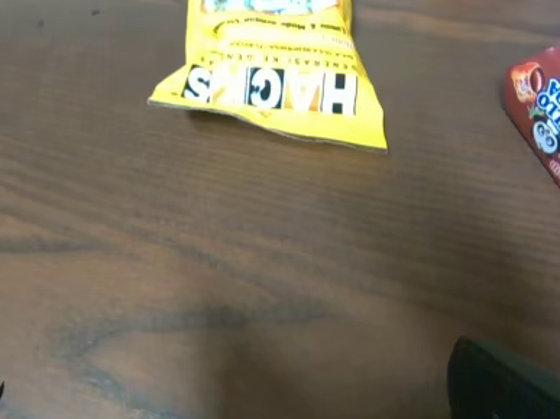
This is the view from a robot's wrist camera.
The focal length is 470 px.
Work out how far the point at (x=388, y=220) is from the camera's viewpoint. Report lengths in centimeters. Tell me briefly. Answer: Maybe 22.1 cm.
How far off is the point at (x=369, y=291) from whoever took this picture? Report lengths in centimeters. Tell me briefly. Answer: Somewhere near 20.3 cm.
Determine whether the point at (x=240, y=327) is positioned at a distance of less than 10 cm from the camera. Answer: no
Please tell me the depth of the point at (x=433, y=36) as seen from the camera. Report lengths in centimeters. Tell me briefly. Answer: About 28.5 cm from the camera.
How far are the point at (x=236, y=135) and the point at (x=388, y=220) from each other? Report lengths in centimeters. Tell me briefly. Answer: roughly 8.7 cm
